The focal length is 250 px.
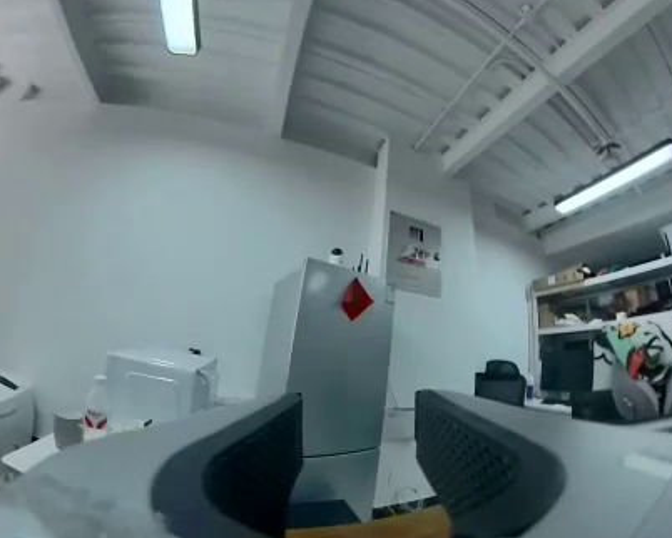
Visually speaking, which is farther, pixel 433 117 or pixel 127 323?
pixel 433 117

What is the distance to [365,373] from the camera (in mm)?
1072

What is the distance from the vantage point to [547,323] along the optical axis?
2.048 metres

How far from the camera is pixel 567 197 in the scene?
5.138 feet

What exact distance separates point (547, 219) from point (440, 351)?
2189 millimetres

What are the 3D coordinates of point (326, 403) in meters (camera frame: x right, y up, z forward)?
(-0.042, -0.551, 0.964)

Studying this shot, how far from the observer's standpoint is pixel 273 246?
1.634m

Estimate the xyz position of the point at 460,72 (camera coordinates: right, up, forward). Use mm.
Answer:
(798, 1293, 1279)

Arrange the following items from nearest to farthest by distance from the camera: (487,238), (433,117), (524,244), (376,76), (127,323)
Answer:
(127,323)
(376,76)
(433,117)
(487,238)
(524,244)

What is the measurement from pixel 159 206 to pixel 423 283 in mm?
1858

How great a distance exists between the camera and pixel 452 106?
149.6 cm

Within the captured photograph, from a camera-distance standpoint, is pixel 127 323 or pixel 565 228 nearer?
pixel 127 323

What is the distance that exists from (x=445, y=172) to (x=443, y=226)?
53.3cm

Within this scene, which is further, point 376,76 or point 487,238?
point 487,238

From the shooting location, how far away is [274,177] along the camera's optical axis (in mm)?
1764

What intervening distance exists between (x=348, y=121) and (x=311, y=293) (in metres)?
1.551

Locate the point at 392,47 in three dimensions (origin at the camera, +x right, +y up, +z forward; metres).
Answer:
(0.326, 1.373, 1.227)

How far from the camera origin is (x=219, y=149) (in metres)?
1.698

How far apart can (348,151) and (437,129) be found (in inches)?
30.19

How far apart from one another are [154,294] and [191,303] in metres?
0.236

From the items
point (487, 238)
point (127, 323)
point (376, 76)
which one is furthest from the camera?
point (487, 238)

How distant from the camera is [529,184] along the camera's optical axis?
2.107m

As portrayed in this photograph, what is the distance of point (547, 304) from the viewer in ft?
6.901
